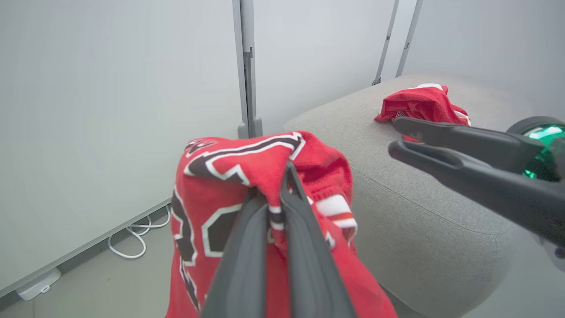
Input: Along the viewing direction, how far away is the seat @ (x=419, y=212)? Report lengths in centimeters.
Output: About 36.8 centimeters.
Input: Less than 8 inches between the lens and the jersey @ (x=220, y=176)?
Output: yes
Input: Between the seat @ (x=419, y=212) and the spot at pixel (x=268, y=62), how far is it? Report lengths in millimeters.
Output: Approximately 674 millimeters.
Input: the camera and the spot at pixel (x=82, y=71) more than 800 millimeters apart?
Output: no
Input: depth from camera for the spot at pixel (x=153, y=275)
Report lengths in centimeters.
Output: The spot at pixel (x=153, y=275) sits about 58.9 centimeters away.
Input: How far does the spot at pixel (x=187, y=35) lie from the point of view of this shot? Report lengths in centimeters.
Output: The spot at pixel (x=187, y=35) sits about 56.1 centimeters away.
